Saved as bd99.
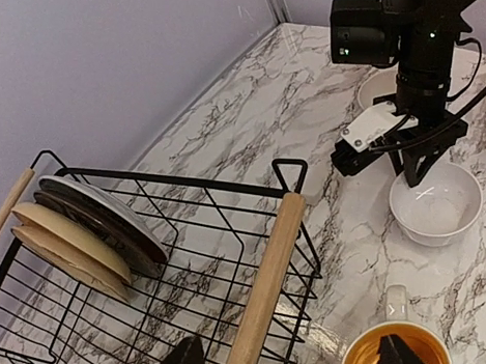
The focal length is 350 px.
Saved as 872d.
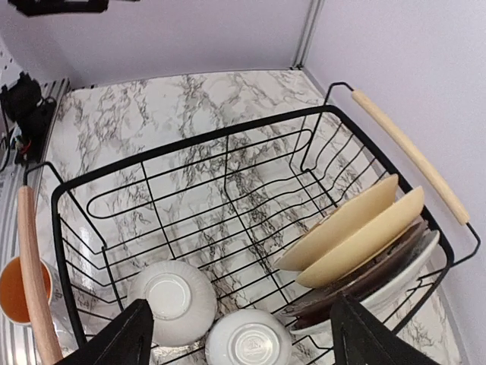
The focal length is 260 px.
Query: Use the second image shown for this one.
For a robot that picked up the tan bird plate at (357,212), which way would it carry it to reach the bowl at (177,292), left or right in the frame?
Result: Left.
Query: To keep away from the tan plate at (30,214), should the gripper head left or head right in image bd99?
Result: Right.
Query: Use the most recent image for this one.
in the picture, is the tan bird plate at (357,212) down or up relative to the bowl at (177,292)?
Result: Up.
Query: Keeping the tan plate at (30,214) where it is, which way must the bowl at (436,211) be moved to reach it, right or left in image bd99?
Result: Left.
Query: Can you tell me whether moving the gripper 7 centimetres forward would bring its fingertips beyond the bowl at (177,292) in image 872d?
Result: No.
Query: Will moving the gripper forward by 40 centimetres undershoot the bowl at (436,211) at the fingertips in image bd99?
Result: No.
